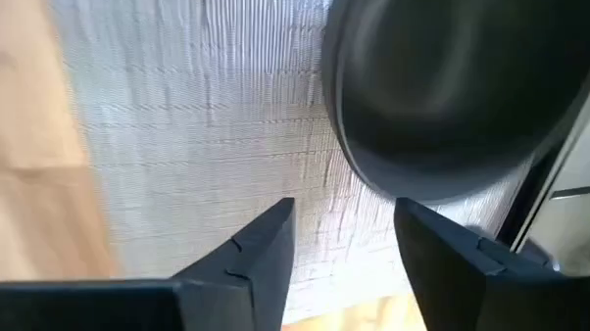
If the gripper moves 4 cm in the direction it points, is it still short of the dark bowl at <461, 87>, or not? Yes
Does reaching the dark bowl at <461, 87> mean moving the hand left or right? right
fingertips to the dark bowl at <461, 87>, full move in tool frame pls Right: 7.2 cm / up: 2.8 cm / forward: 9.2 cm
